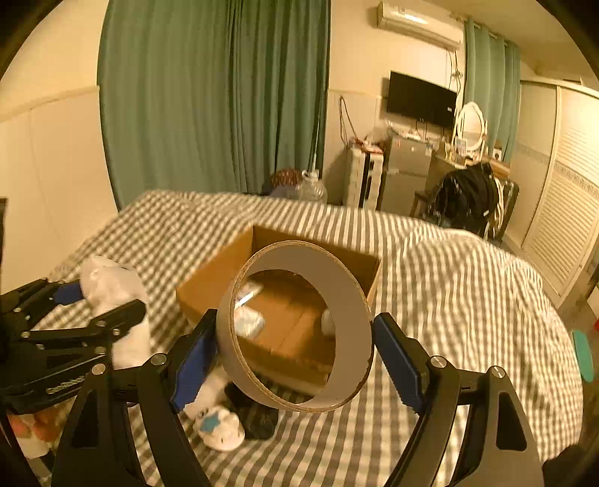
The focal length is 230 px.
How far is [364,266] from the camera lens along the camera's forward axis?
32.7 centimetres

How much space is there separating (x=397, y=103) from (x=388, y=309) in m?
2.144

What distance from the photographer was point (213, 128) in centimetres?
169.3

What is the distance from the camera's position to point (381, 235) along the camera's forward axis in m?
0.467

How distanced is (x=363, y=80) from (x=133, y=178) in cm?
204.8

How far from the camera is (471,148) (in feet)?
5.596

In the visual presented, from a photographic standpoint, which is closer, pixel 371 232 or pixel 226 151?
pixel 371 232

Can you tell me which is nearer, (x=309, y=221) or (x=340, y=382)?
(x=340, y=382)

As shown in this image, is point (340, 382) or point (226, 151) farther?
point (226, 151)

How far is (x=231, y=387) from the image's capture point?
233 millimetres

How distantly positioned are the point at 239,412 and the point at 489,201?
1469mm

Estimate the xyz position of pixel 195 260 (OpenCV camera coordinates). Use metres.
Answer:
(-0.201, 0.018, 0.416)

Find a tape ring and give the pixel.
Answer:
(347, 311)

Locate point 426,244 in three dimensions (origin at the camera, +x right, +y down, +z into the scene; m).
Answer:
(0.261, -0.015, 0.423)

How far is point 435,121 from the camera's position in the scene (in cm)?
171.0

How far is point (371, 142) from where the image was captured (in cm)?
182.2

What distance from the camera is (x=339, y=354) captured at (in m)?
0.128

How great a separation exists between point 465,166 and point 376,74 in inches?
47.04
